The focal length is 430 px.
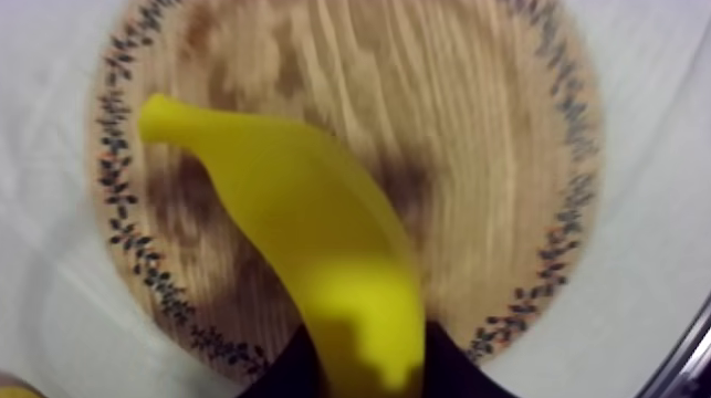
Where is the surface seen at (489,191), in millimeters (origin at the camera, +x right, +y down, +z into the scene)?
(80, -4, 248)

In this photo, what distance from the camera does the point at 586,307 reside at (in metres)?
0.26

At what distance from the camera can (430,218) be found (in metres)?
0.25

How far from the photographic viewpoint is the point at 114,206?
25.0 centimetres

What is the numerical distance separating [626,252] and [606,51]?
138 mm

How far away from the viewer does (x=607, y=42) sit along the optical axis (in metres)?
0.23

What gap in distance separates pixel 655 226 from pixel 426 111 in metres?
0.19

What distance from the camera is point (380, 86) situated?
9.36 inches

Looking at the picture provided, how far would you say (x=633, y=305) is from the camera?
0.855ft

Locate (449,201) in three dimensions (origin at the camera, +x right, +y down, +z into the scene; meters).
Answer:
(0.055, 0.002, 0.249)

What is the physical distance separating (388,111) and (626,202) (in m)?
0.17

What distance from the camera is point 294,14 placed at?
0.23 meters

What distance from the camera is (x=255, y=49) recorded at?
23.5 centimetres

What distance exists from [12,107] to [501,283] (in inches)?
14.52

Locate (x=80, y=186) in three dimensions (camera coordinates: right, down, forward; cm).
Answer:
(-19.0, -1.0, 25.1)

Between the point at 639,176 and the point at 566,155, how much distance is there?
0.220 ft

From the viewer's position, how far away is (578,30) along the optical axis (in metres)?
0.23

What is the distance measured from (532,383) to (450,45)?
237mm
